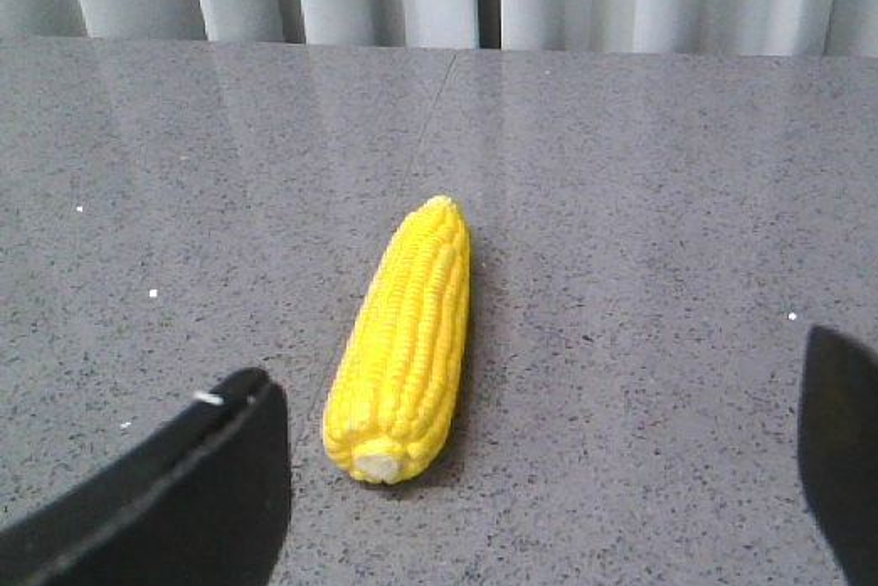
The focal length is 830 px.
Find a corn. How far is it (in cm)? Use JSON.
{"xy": [391, 406], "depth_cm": 32.1}
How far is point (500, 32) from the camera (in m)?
0.74
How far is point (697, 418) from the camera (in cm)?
37.0
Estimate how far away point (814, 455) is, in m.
0.11
